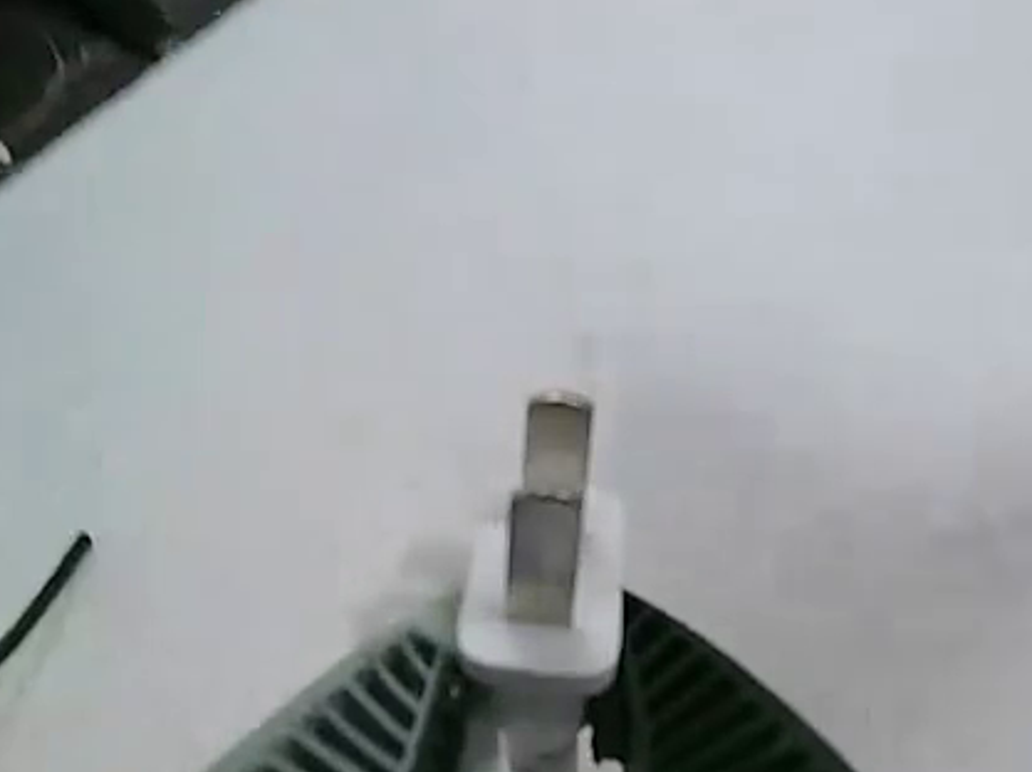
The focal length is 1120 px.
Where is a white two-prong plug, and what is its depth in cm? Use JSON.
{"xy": [540, 580], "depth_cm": 11.5}
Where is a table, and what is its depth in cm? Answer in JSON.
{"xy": [973, 191], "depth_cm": 29.5}
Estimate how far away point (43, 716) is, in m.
0.259
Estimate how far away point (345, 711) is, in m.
0.108
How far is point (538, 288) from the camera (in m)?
0.299
